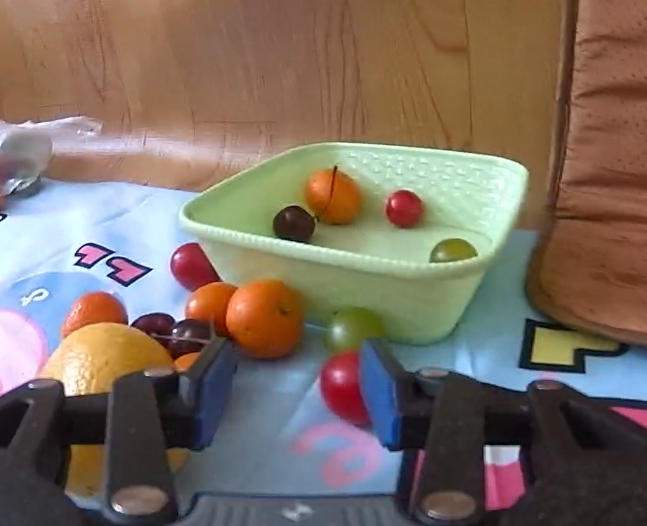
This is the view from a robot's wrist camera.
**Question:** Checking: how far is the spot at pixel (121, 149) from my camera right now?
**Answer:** Relative to the camera, the spot at pixel (121, 149) sits at a depth of 51.9 centimetres.

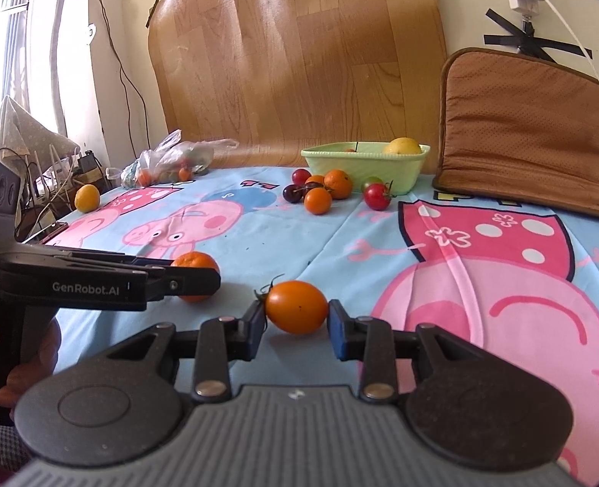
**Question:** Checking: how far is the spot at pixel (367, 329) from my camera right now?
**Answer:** Relative to the camera, the spot at pixel (367, 329) sits at a depth of 9.6 centimetres.

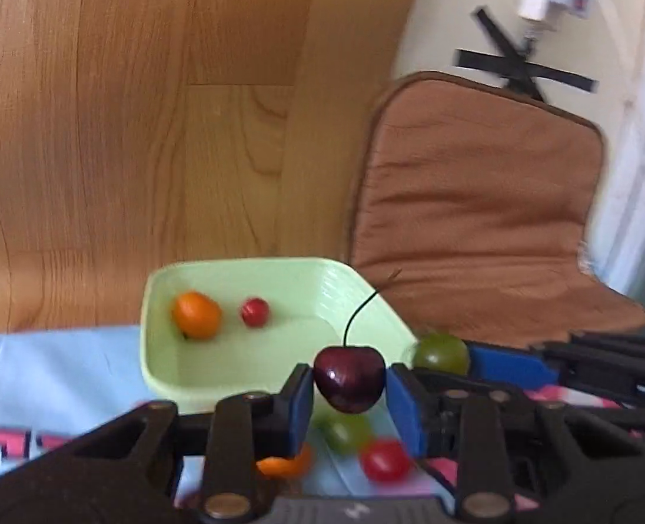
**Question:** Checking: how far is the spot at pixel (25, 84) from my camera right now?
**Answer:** Relative to the camera, the spot at pixel (25, 84) sits at a depth of 26.1 centimetres.

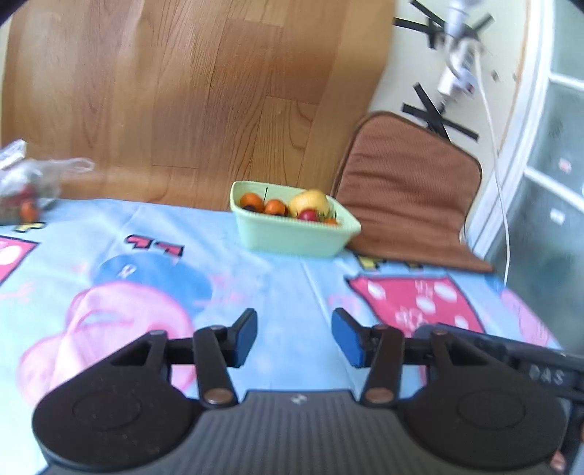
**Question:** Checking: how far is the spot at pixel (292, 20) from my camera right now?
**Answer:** Relative to the camera, the spot at pixel (292, 20) sits at a depth of 30.4 centimetres.

